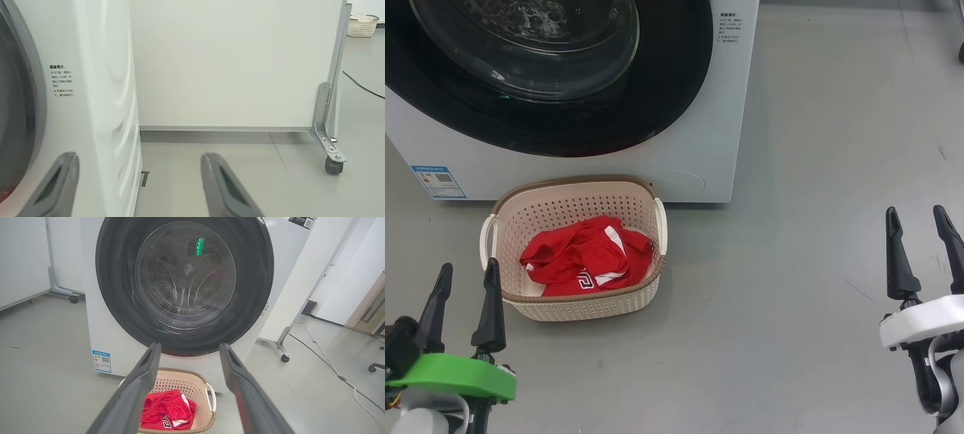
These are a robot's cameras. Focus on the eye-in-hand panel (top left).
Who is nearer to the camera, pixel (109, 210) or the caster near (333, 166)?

pixel (109, 210)

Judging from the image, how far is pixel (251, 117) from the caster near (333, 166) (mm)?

276 millimeters

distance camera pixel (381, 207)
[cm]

80.9 centimeters

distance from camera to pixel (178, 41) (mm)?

990 millimeters

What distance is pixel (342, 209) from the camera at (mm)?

801 millimeters

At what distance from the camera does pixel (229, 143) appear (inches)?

44.3 inches

